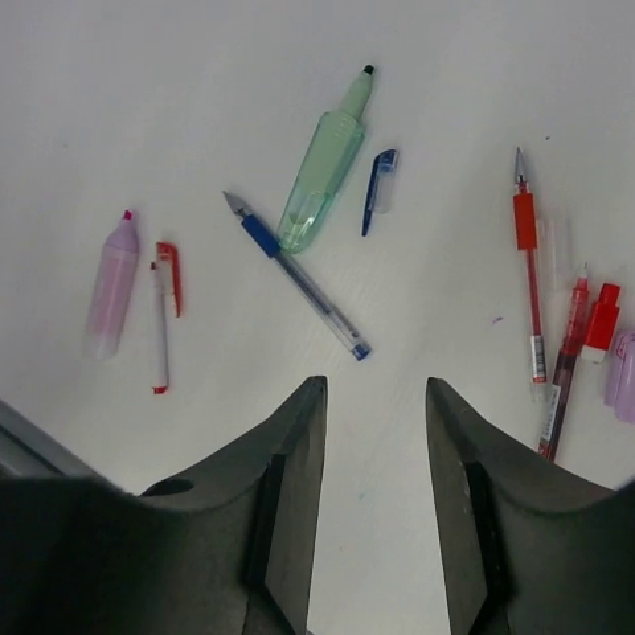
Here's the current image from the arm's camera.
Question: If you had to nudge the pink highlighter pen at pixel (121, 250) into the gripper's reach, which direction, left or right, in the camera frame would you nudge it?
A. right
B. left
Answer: A. right

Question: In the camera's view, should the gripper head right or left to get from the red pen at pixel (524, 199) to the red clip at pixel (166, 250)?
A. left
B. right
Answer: A. left

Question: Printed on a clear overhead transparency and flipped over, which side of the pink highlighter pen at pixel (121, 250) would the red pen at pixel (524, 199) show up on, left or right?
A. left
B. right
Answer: A. left

